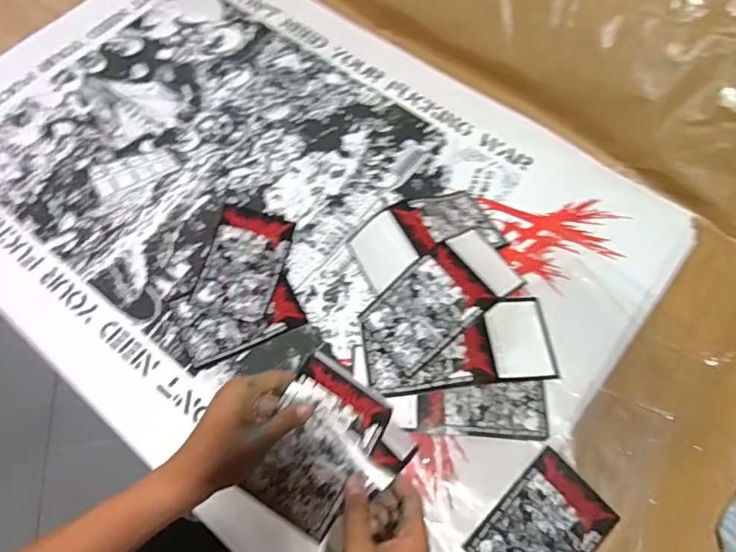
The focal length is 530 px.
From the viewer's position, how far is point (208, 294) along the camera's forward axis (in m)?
0.63

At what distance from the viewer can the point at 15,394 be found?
1.53 m

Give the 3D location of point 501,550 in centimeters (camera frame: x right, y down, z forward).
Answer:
(13.0, 27.0, 53.4)

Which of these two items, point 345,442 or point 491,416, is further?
point 491,416

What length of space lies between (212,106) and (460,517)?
2.041 feet

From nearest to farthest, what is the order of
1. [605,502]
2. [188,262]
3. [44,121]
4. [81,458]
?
[605,502], [188,262], [44,121], [81,458]

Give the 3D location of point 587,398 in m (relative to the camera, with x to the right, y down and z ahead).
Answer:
(0.243, 0.137, 0.614)

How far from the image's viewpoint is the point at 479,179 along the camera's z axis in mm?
732

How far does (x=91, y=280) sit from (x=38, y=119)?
282mm

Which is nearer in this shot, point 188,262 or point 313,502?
point 313,502

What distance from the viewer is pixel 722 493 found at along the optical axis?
58.6 centimetres

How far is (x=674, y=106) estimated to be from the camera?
0.72 meters

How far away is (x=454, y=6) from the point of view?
800 millimetres

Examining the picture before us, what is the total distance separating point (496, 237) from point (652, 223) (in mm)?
202

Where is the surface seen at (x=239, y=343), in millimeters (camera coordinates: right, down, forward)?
(-151, 79, 609)

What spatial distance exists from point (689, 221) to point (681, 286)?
0.309 feet

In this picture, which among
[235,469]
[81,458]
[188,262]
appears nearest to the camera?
[235,469]

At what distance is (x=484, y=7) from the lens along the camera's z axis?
0.78 metres

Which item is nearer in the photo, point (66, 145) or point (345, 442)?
point (345, 442)

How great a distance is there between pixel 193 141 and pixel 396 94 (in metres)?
0.30

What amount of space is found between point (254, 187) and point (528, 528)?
0.51m

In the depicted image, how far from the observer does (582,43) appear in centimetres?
75.0

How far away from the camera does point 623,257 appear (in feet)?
2.26
